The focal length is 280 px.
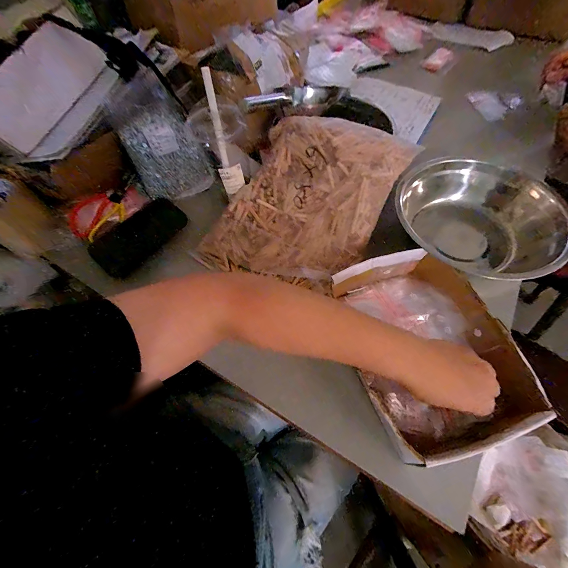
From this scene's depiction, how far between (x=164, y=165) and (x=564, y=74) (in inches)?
35.18

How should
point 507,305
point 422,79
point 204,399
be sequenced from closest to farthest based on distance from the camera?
point 507,305
point 204,399
point 422,79

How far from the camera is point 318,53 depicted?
2.691ft

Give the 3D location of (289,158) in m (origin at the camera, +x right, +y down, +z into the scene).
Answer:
(0.009, -0.207, 0.458)

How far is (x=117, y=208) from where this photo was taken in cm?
53.0

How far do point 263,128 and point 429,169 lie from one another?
12.06 inches

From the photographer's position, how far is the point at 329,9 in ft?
3.14

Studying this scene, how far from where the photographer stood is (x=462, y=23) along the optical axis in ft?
2.81

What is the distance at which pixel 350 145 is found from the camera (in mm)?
452

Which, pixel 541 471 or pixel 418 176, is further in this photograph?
pixel 541 471

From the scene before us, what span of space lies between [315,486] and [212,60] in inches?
32.48

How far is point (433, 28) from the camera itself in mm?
863

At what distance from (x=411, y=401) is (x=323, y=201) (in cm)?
32.1

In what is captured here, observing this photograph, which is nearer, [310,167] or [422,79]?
[310,167]

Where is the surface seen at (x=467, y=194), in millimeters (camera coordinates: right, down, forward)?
(319, -156, 485)

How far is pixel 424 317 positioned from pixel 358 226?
0.17 metres

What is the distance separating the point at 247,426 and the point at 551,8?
1.29m

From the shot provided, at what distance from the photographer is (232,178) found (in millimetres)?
485

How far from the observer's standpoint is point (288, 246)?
483 mm

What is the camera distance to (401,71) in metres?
0.80

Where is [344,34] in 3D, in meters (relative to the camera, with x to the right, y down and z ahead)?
(0.189, -0.783, 0.873)

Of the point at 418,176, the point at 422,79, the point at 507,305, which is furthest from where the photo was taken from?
the point at 422,79

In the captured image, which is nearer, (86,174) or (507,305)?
(507,305)
